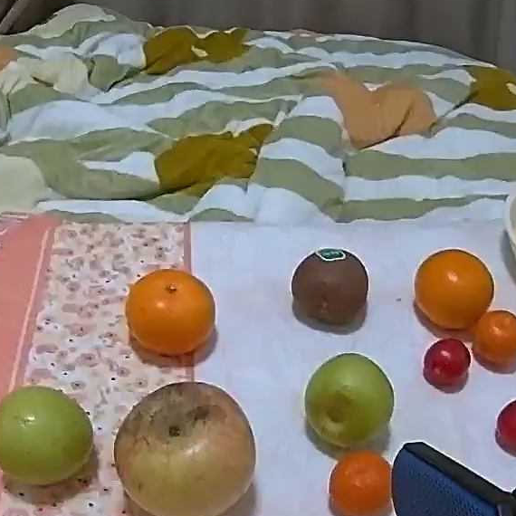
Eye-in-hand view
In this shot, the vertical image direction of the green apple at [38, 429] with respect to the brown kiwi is down.
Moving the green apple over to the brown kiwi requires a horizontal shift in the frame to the right.
